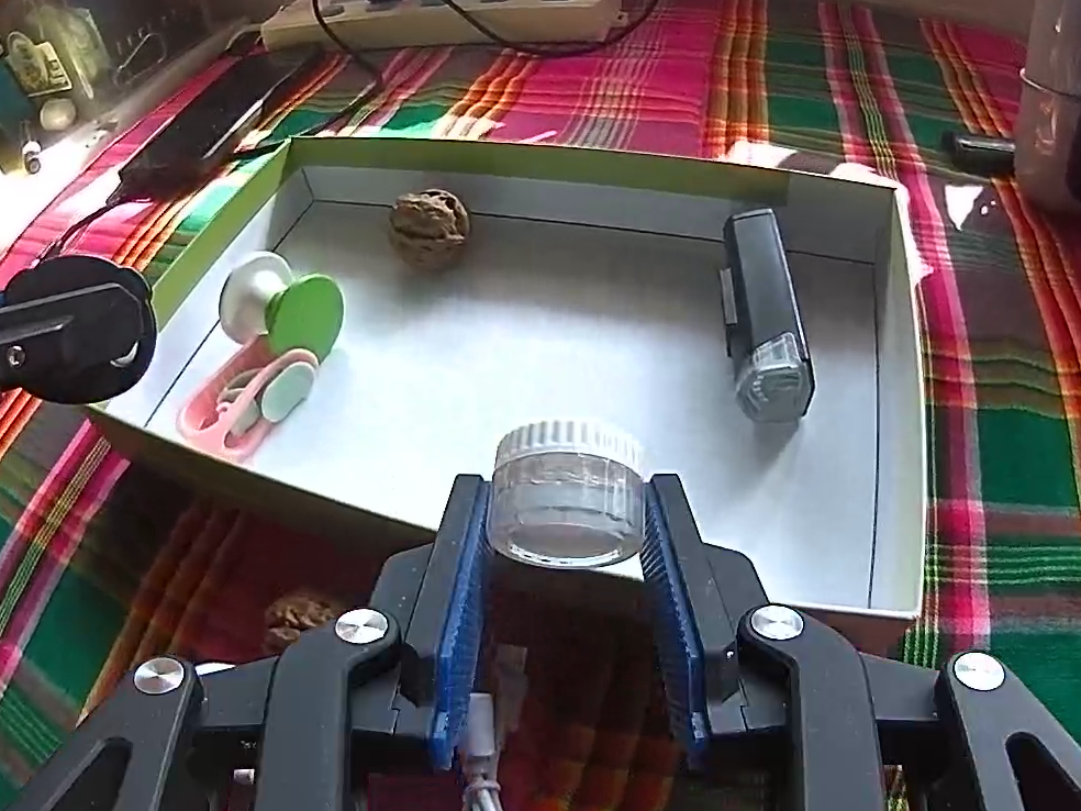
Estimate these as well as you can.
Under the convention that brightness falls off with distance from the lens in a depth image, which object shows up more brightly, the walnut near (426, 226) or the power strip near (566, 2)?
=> The walnut.
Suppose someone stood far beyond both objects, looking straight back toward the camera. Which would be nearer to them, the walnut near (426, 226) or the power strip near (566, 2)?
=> The power strip.
